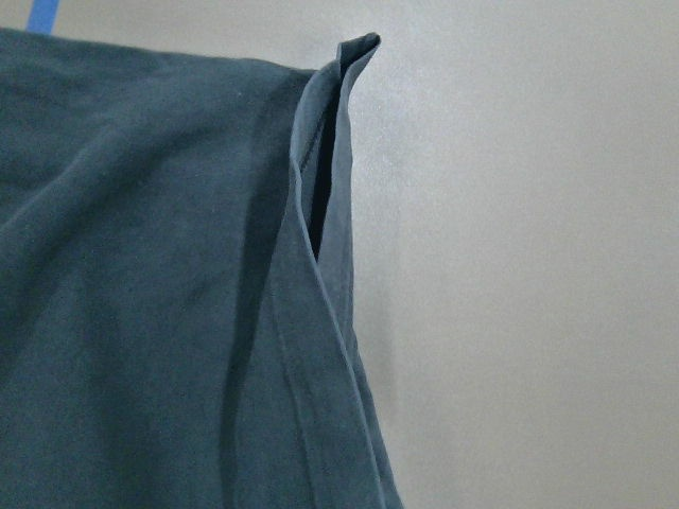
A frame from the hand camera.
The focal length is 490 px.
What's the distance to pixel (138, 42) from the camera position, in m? 0.223 metres
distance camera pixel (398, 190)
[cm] 23.9 centimetres
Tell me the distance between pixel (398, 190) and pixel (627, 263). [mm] 133 millimetres
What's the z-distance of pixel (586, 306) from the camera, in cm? 25.0 centimetres
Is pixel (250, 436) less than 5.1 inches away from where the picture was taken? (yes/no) No
